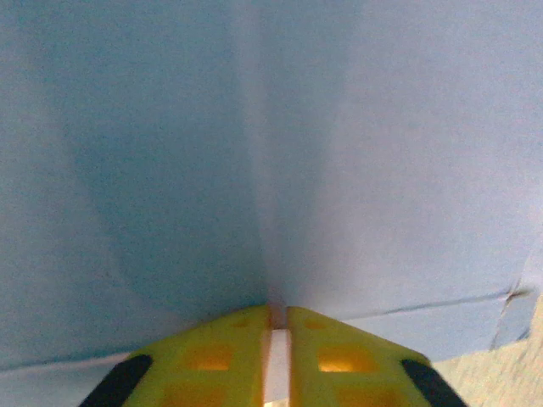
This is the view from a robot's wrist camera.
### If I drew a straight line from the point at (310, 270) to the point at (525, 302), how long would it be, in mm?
roughly 114 millimetres

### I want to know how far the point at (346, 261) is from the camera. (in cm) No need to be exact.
roughly 10 centimetres

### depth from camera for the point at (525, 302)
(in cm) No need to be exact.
roughly 14 centimetres

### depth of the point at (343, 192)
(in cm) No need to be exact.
roughly 9 centimetres

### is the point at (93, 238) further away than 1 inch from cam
yes

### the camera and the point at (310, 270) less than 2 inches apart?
no

